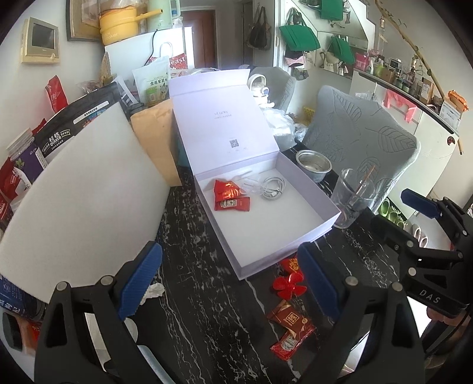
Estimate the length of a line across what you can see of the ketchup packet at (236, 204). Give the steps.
Actual size ~ 7.4 cm
Opposite edges: (215, 204), (249, 204)
Apparent size = 249 - 215 = 34 px
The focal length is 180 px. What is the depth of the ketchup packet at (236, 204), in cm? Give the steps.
Distance from the camera = focal length * actual size / apparent size = 180 * 7.4 / 34 = 39.2 cm
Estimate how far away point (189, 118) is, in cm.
40.6
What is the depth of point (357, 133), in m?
0.502
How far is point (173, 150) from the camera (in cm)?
43.7
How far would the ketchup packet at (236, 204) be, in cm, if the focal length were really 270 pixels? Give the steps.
Distance from the camera = focal length * actual size / apparent size = 270 * 7.4 / 34 = 58.8 cm
